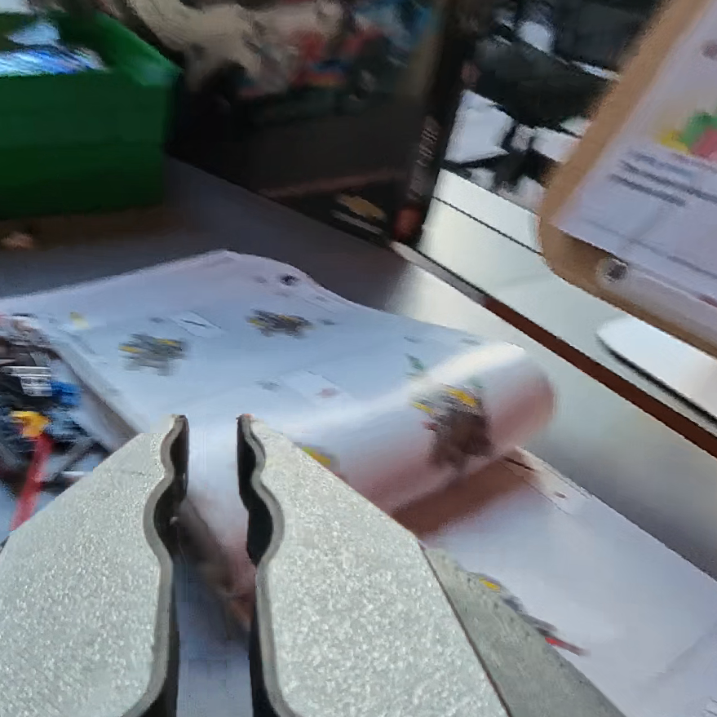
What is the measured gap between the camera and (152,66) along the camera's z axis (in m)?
0.543

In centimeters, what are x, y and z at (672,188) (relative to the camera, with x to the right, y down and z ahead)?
(15.5, -8.1, 41.3)

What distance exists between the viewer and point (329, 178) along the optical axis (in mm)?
575

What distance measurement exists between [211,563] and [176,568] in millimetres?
21

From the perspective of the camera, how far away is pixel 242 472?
12.4cm

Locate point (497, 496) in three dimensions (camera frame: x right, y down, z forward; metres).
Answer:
(0.064, 0.070, 0.335)

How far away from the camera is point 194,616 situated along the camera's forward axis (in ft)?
0.790

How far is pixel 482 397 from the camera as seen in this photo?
1.081ft

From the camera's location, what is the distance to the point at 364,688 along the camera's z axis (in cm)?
7.1

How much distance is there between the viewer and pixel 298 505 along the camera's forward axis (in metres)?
0.102

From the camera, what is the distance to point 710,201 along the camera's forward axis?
1.320 feet

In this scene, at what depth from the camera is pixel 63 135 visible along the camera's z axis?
0.488 metres

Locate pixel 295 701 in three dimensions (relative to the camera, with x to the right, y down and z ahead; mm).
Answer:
(-7, 38, 67)
